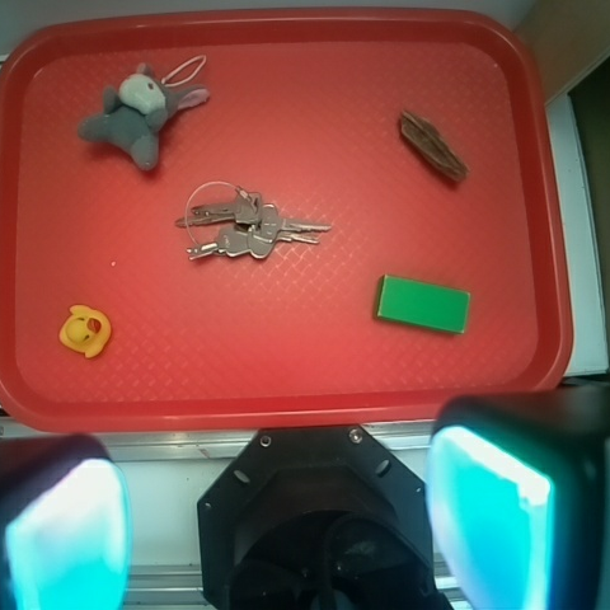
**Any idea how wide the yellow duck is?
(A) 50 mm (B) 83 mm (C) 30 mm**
(C) 30 mm

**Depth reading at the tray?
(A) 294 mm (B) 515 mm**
(A) 294 mm

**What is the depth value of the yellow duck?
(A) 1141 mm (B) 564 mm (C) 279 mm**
(C) 279 mm

